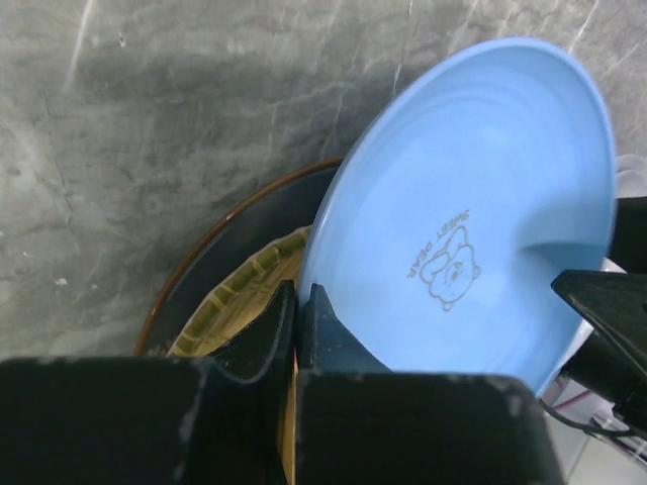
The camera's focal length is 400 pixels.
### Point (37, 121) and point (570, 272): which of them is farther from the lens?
point (570, 272)

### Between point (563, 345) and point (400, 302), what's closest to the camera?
point (400, 302)

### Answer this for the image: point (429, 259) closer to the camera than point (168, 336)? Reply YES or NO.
NO

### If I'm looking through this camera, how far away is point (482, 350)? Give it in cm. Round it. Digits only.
22

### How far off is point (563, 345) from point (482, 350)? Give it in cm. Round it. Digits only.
5

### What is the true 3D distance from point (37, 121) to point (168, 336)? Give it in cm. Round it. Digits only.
8

